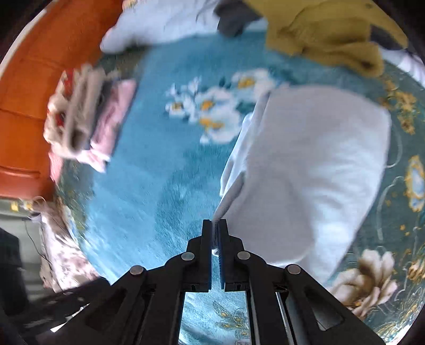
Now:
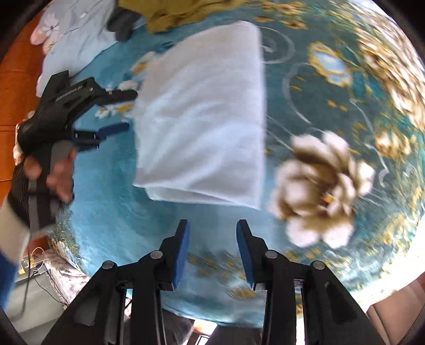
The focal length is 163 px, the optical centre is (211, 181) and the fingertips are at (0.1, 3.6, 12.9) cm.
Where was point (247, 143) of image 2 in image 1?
[337, 248]
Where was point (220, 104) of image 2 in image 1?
[339, 201]
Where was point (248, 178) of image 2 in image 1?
[319, 276]
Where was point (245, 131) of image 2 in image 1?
[342, 238]
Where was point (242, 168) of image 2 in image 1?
[320, 266]
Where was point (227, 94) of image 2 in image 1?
[349, 193]
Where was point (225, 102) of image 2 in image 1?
[344, 201]
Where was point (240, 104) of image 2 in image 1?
[353, 210]
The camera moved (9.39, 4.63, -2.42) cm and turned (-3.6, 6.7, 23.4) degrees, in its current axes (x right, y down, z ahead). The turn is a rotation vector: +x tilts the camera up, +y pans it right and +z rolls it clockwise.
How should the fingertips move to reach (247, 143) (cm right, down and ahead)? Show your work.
Match in image 1: (337, 248)
Lens distortion: too large to triangulate
Depth ≈ 15.7 cm
Right of the camera ≈ 3.6 cm
Down from the camera ≈ -3.8 cm
From the fingertips = (right, down, depth) - fingertips = (3.6, -3.8, 15.7) - (0.1, 3.6, 12.9) = (3.5, -7.4, 2.8) cm
Would the fingertips close on that exact spot? no
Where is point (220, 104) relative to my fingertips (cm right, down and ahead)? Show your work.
Match in image 1: (339, 201)
Lens distortion: too large to triangulate
Depth ≈ 14.6 cm
Right of the camera ≈ 0.9 cm
Down from the camera ≈ -7.5 cm
From the fingertips = (right, down, depth) - fingertips = (0.9, -7.5, 14.6) - (0.1, 3.6, 12.9) = (0.8, -11.1, 1.7) cm
Would the fingertips close on that exact spot? no
